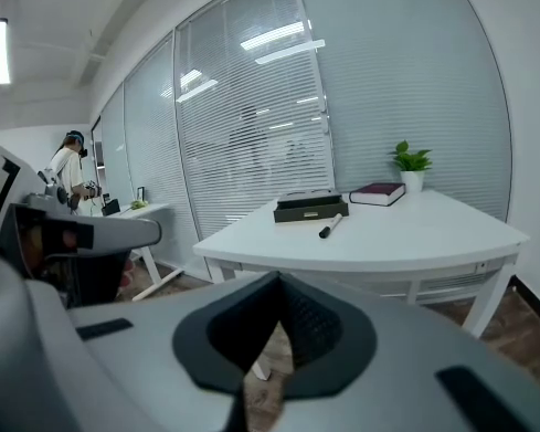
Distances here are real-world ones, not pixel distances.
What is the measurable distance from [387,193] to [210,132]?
1067mm

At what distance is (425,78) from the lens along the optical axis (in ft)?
1.380

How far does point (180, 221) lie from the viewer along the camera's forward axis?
4.568 ft

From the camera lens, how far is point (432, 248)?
22.6cm

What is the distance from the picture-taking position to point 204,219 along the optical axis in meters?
1.256

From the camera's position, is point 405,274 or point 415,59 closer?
point 405,274

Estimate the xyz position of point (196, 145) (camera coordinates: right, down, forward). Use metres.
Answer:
(-0.537, -0.488, 1.079)

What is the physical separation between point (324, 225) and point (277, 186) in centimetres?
53.7

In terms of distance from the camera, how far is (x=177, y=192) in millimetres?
1299

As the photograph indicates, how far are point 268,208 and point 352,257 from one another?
0.496m

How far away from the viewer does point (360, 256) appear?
0.907 ft

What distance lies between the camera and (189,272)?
63.53 inches

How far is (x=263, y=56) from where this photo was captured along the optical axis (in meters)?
0.699

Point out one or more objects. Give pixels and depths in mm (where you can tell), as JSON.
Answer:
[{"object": "person", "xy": [67, 165]}, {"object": "box", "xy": [313, 210], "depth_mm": 490}]

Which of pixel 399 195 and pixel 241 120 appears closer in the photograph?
pixel 399 195

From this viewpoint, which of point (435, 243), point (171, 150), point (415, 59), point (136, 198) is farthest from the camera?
point (136, 198)

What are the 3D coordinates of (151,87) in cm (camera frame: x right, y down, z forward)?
(-112.9, -112.1, 110.3)

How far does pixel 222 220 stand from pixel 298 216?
2.619 ft
